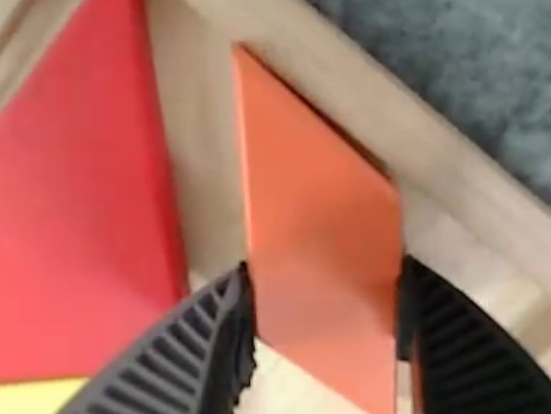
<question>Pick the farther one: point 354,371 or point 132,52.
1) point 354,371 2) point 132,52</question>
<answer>1)</answer>
